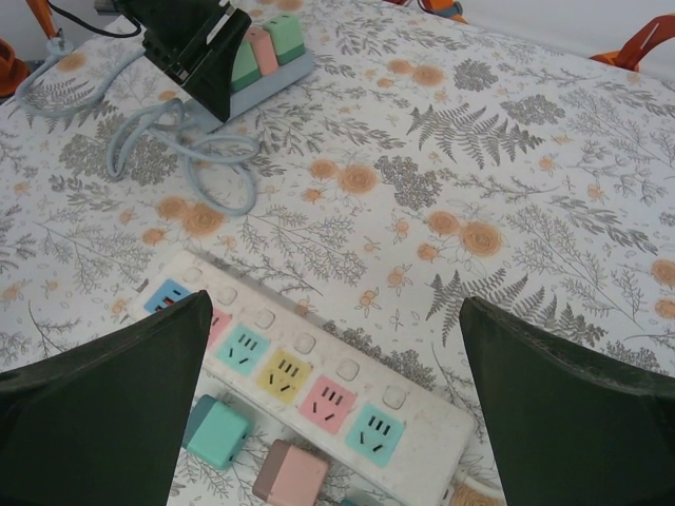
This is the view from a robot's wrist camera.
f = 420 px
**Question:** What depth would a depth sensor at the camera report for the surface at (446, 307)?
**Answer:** approximately 38.7 cm

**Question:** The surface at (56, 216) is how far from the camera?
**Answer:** approximately 46.0 cm

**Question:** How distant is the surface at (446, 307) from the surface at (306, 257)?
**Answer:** approximately 14.5 cm

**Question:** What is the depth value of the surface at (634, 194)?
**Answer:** approximately 43.8 cm

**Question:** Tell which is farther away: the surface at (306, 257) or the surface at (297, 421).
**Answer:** the surface at (306, 257)

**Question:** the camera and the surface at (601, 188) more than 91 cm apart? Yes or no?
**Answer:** no

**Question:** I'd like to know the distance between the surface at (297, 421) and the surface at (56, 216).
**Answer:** approximately 36.1 cm

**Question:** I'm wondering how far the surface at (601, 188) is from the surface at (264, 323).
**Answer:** approximately 38.2 cm

